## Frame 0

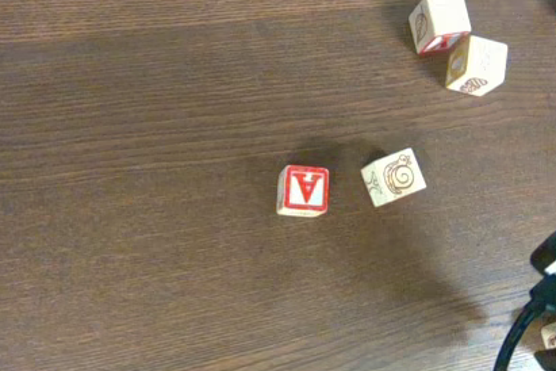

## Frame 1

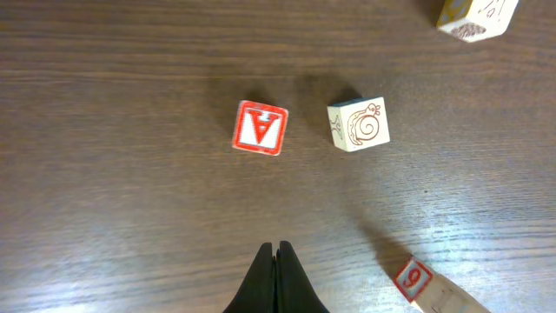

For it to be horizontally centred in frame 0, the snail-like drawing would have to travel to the left.
